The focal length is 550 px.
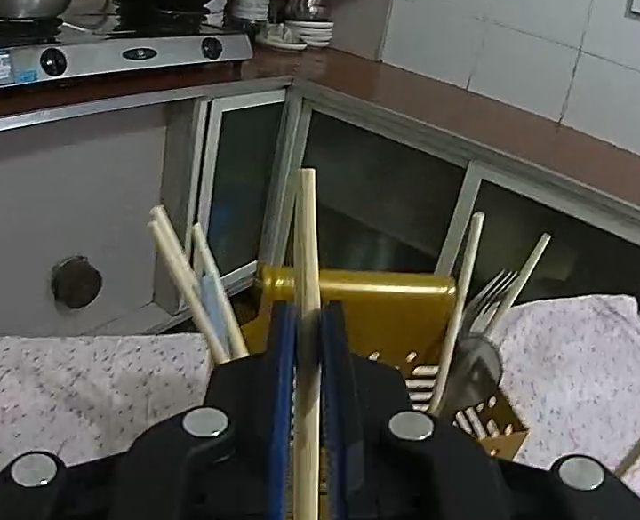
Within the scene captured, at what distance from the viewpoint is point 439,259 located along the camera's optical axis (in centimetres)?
132.5

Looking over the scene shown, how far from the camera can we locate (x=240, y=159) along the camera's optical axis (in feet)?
4.471

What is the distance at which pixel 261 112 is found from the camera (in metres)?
1.341

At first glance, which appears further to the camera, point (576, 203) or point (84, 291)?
point (84, 291)

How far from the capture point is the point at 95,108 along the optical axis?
2.972 ft

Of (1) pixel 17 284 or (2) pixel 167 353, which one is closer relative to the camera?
(2) pixel 167 353

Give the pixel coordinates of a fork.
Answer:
(486, 300)

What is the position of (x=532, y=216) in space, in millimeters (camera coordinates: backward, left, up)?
(-1155, -470, 87)

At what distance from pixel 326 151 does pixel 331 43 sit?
2.215 ft

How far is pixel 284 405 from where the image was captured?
9.4cm

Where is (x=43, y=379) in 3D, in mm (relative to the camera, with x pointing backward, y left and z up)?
(-365, 203, -94)

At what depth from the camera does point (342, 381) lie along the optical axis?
96mm

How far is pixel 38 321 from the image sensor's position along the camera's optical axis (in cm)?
109.5

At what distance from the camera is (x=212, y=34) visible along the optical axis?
3.995 feet

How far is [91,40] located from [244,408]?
1.052 m

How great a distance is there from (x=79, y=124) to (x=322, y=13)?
1103 mm

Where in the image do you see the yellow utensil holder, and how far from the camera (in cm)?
[378,307], 28.3 cm

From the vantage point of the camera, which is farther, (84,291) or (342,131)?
(342,131)

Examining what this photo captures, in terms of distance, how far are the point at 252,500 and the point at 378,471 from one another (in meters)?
0.019

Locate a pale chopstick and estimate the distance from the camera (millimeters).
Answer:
(304, 489), 122 millimeters
